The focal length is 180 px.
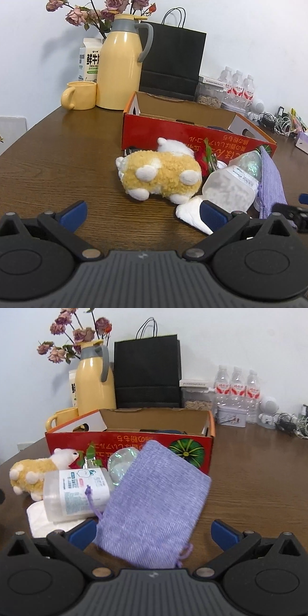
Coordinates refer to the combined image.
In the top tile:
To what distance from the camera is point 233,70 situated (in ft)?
2.34

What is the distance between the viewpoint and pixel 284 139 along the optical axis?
694 mm

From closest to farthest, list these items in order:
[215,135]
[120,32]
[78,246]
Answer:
[78,246] → [215,135] → [120,32]

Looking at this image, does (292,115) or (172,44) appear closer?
(172,44)

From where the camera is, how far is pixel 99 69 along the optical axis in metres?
0.48

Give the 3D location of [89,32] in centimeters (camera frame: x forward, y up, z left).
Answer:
(60.2, 53.2, 27.0)

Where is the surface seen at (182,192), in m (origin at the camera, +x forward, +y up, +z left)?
(0.205, -0.046, -0.035)

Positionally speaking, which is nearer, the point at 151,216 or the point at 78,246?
the point at 78,246

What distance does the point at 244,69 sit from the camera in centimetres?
71.0

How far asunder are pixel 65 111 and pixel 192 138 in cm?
38.0

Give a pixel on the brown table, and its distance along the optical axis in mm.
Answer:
(54,151), 283 mm

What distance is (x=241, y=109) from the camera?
2.247 ft

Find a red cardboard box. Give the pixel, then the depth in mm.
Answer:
[182,137], 306 mm

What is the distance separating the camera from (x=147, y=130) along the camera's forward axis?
0.30 m

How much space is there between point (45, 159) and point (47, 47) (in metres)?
0.69

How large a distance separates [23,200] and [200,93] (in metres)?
0.67

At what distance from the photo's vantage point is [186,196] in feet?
0.69

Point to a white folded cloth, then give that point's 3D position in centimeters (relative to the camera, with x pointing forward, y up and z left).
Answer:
[192, 210], at (20.4, -6.9, -4.7)

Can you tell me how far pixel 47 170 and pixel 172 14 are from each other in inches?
29.78

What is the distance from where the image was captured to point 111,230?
17.6 cm

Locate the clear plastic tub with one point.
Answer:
(230,187)
